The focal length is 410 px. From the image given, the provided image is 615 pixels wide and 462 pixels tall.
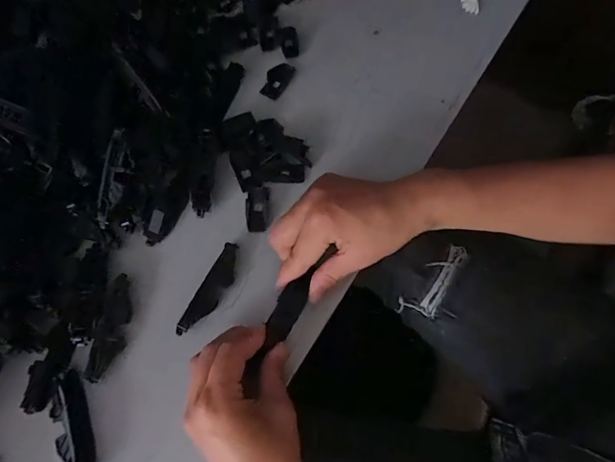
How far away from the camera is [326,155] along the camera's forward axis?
0.380 metres

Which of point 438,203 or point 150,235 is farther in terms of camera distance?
point 150,235

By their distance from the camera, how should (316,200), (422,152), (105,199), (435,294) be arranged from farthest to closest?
(435,294), (422,152), (105,199), (316,200)

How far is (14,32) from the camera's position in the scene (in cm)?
33.8

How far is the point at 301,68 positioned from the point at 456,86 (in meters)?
0.155

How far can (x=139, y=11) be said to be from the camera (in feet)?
1.266

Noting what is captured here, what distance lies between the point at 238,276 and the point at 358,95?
20.7cm

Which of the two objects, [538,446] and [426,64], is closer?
[538,446]

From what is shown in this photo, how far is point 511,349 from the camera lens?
16.39 inches

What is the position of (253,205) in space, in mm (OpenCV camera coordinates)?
(-47, -23, 364)

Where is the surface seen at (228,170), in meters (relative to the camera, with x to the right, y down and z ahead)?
(-0.070, -0.054, 0.373)

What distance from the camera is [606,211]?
0.315 m

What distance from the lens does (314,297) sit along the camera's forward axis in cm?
32.5

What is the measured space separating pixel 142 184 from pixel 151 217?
0.028 metres

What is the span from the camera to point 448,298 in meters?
0.442

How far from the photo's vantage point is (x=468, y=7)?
1.407ft

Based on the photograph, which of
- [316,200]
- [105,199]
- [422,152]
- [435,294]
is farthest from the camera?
[435,294]

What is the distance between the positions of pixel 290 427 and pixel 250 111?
0.270 metres

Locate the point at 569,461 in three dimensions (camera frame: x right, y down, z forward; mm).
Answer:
(213, 186, 329)

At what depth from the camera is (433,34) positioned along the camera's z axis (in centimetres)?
43.0

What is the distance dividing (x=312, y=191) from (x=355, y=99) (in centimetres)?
14.9

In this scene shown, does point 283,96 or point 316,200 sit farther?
point 283,96

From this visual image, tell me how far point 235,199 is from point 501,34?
318mm
